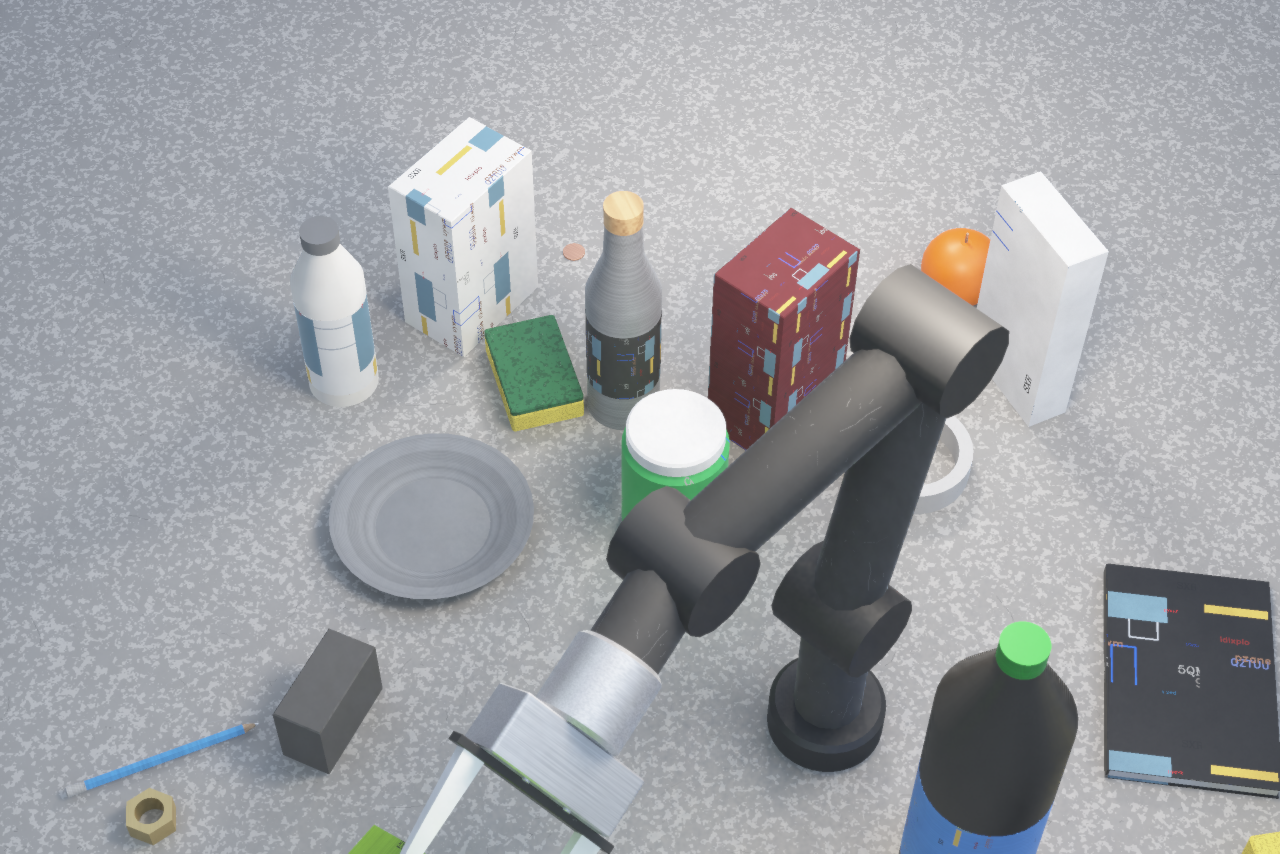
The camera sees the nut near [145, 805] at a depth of 4.8 feet.
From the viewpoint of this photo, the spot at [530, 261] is 5.7 feet away.
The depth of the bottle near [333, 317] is 5.3 feet.
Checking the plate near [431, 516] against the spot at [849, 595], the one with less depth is the spot at [849, 595].
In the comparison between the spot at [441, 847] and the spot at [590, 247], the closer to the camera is the spot at [441, 847].
